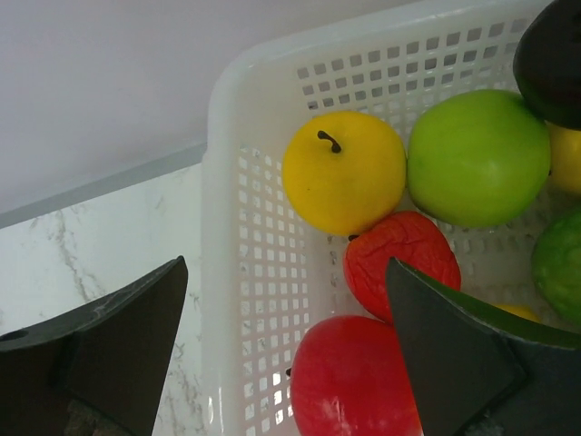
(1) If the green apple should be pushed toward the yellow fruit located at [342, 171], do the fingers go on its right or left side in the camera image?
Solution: Right
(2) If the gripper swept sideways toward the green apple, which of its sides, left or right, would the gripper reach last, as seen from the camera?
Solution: Right
